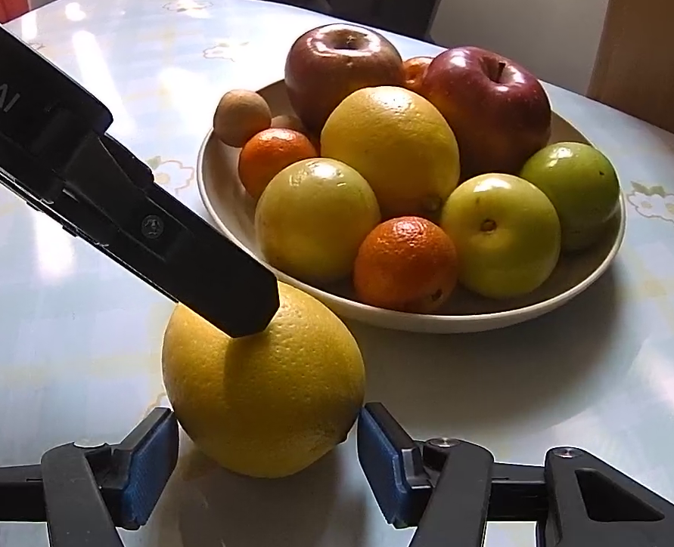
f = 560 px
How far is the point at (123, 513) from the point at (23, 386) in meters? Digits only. 0.131
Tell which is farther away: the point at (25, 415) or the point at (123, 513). point at (25, 415)
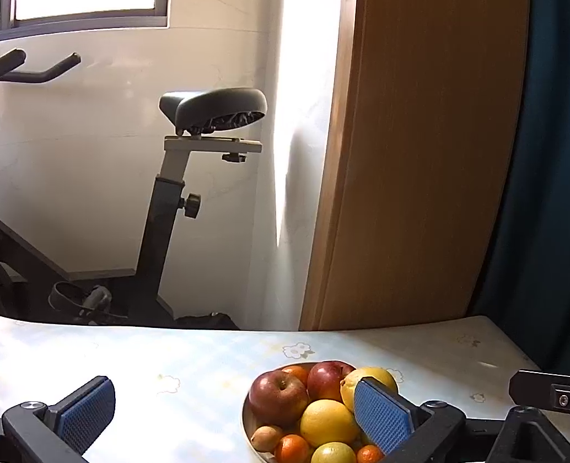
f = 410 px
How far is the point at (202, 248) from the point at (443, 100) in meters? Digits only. 0.863
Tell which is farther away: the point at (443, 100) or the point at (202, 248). point at (202, 248)
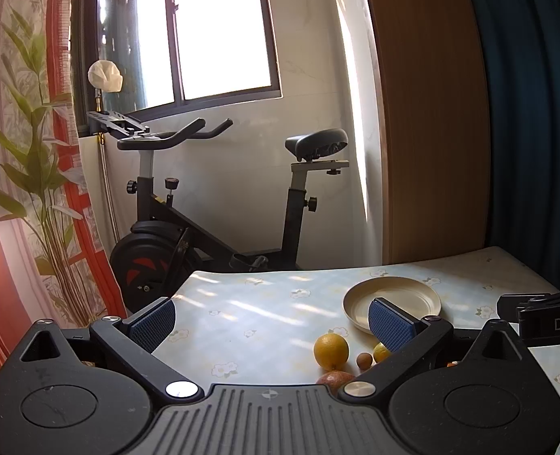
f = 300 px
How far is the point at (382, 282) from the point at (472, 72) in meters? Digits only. 0.598
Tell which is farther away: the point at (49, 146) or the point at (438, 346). point at (49, 146)
